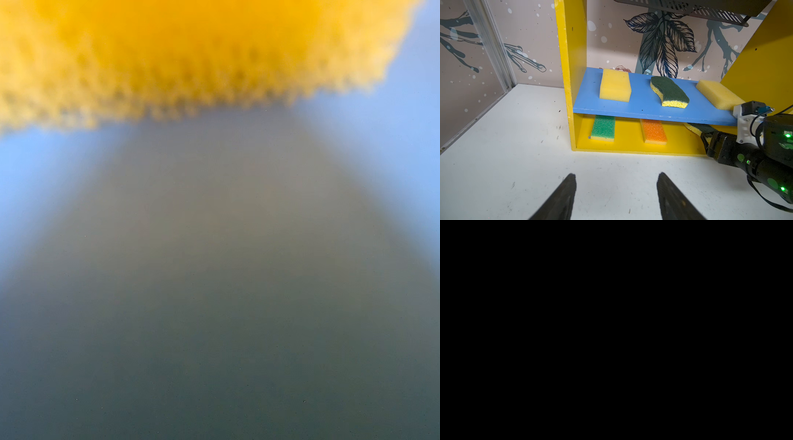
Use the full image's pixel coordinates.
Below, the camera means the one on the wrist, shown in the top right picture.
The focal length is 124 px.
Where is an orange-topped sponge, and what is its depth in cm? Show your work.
Location: (654, 131)
Endpoints: (640, 131), (665, 132)
Size in the image = √((665 - 640)² + (132 - 131)²) = 25 px
Physical size ≈ 7.6 cm
Distance = focal length · physical size / size in the image = 124 · 7.6 / 25 = 37.7 cm
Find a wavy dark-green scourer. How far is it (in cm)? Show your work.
Location: (669, 92)
Endpoints: (651, 77), (683, 108)
Size in the image = √((683 - 651)² + (108 - 77)²) = 45 px
Physical size ≈ 11.8 cm
Distance = focal length · physical size / size in the image = 124 · 11.8 / 45 = 32.5 cm
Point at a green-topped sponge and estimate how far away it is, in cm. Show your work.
Location: (603, 129)
Endpoints: (592, 127), (614, 129)
Size in the image = √((614 - 592)² + (129 - 127)²) = 22 px
Physical size ≈ 6.6 cm
Distance = focal length · physical size / size in the image = 124 · 6.6 / 22 = 37.2 cm
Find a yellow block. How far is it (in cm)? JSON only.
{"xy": [614, 86], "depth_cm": 28.0}
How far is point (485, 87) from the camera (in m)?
0.456
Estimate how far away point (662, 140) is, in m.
0.373
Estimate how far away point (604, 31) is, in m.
0.475
